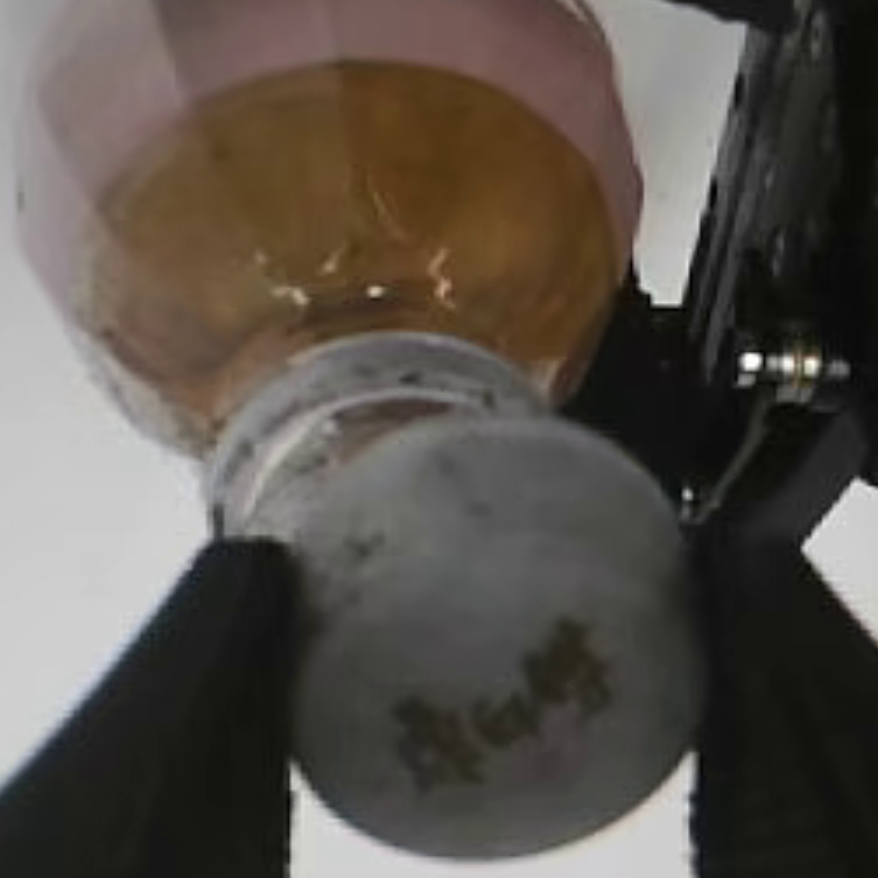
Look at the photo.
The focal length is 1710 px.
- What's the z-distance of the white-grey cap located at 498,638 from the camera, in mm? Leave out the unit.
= 110
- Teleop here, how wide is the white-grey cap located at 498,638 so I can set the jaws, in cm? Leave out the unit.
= 2.6
